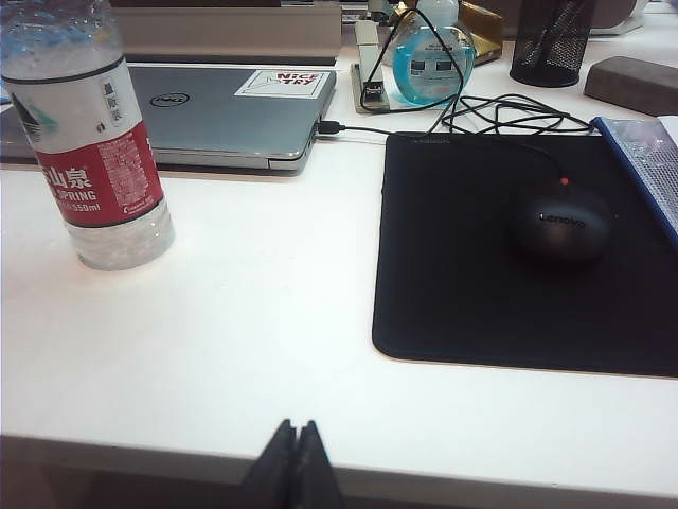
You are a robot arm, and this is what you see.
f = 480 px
Question: Is the surface at (264, 93) further away from the camera than the surface at (262, 432)? Return a boolean.
Answer: True

Question: 0.3 metres: is the surface at (501, 111) farther than that from the camera? Return a boolean.
Answer: True

Question: Camera distance of the surface at (403, 101)?
Answer: 0.544 metres.

Question: Please report the distance between the lens and the surface at (94, 436).
Answer: 0.222 metres.

Question: How far are the surface at (403, 101) and the surface at (262, 432) from each other?
Answer: 0.423 metres.

Question: Guess how far the surface at (13, 371) is from the lens.
Answer: 0.254 metres.

Question: Now find how far the surface at (13, 371) is from the surface at (144, 367).
Answer: 0.069 metres.

